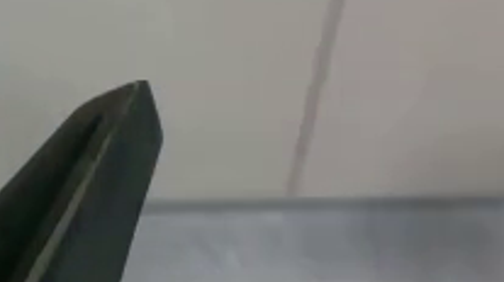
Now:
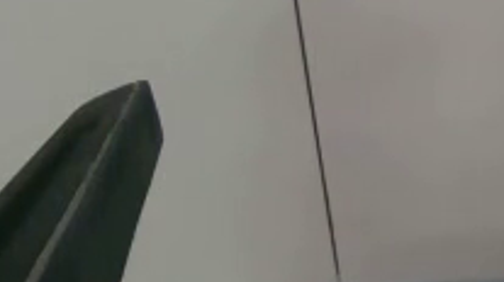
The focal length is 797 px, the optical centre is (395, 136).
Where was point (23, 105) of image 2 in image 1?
[31, 29]
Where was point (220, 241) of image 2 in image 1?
[191, 157]
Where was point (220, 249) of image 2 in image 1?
[188, 162]
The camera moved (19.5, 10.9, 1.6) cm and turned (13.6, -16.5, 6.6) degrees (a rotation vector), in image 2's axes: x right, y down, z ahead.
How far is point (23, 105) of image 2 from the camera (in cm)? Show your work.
Same point in image 1: (31, 29)
Lens distortion: small
With the camera's turn undone = (31, 29) rotated by (-13.6, 16.5, -6.6) degrees = (284, 248)
Parallax in x = 284 - 23 = 261 px
Pixels from centre = 284 - 395 = -111 px
Depth = (focal length * move right - pixels from centre * move ahead) / parallax = (797 * 19.5 - (-111) * 1.6) / 261 = (15541.5 - (-177.6)) / 261 = 15719.1 / 261 = 60.2 cm
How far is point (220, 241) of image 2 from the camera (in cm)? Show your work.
Same point in image 1: (191, 157)
Lens distortion: small
With the camera's turn undone = (191, 157) rotated by (-13.6, 16.5, -6.6) degrees = (437, 359)
Parallax in x = 437 - 220 = 217 px
Pixels from centre = 437 - 395 = 42 px
Depth = (focal length * move right - pixels from centre * move ahead) / parallax = (797 * 19.5 - 42 * 1.6) / 217 = (15541.5 - 67.2) / 217 = 15474.3 / 217 = 71.3 cm
